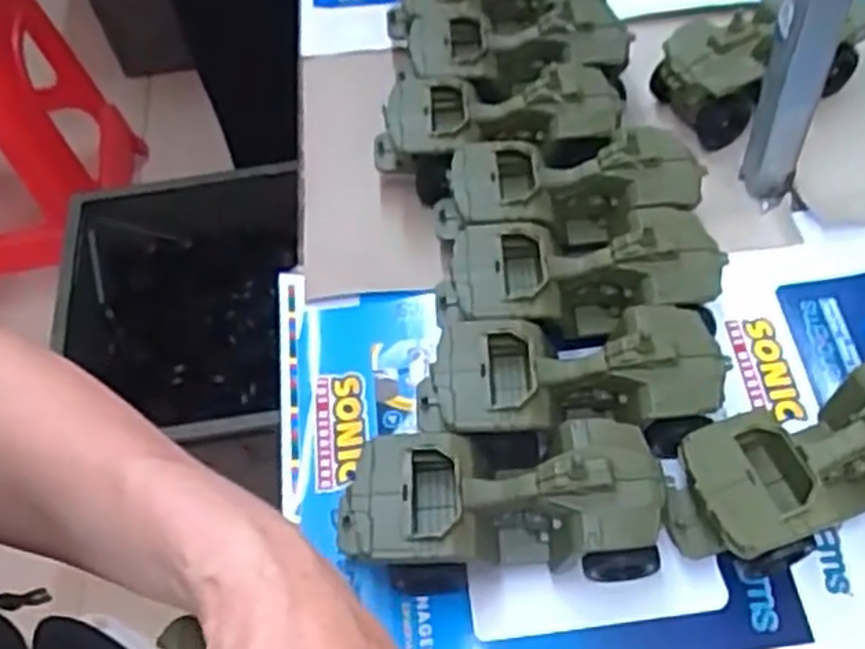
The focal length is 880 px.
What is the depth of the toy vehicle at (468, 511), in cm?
52.7
